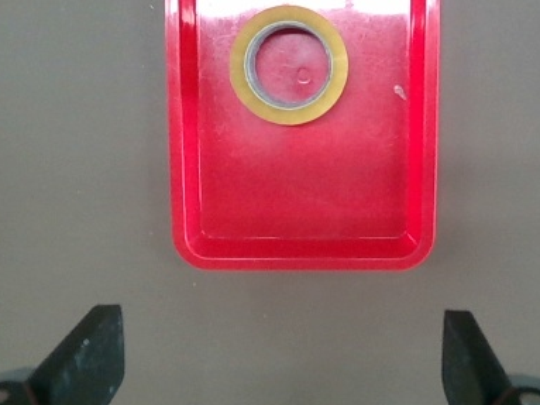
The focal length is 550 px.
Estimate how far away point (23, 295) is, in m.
0.590
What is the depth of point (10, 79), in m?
0.565
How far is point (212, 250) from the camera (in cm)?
56.0
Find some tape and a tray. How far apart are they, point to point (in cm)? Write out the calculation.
Tape: pixel (289, 64), depth ≈ 55.9 cm
Tray: pixel (306, 192), depth ≈ 57.3 cm
Gap in the image plane ≈ 13.4 cm
Depth gap = 57.3 − 55.9 = 1.4 cm
Total distance = √(gap in the image plane² + depth gap²) = √(13.4² + 1.4²) = 13.5 cm
